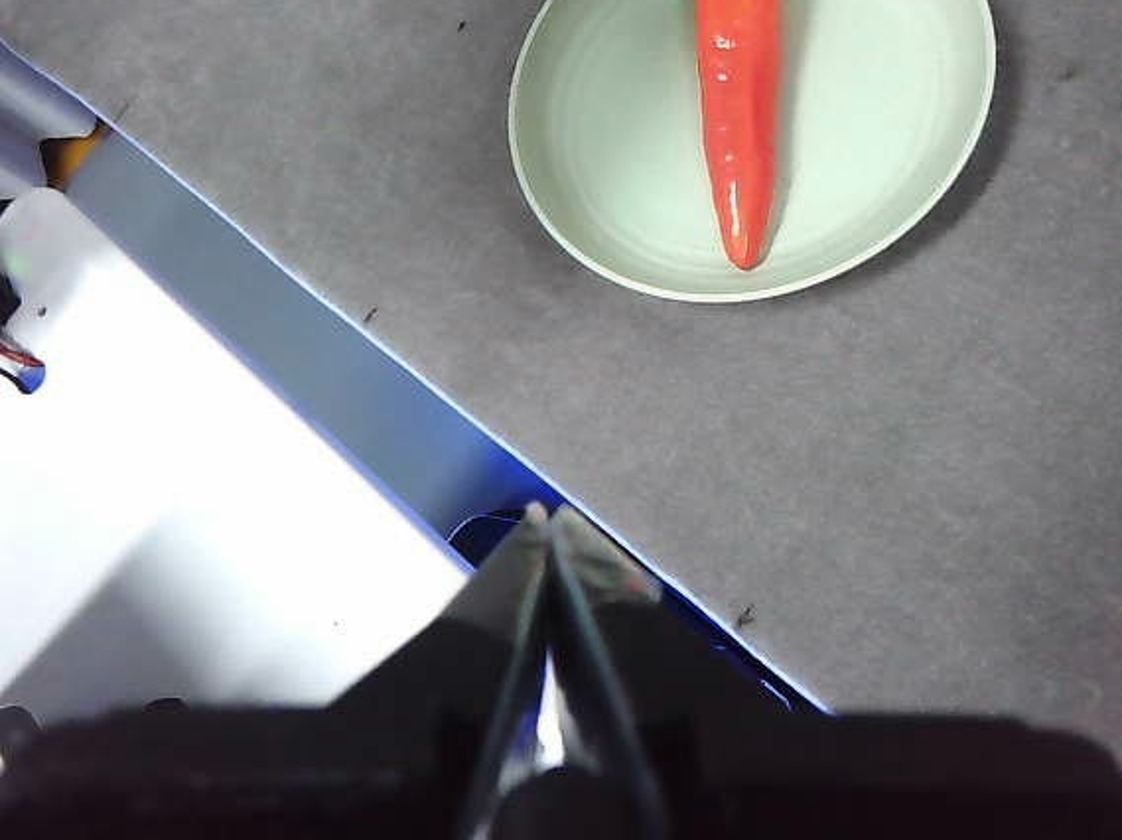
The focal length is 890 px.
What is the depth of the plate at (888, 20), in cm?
36.1
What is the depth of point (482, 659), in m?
0.088
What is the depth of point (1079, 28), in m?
0.356
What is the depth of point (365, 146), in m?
0.454
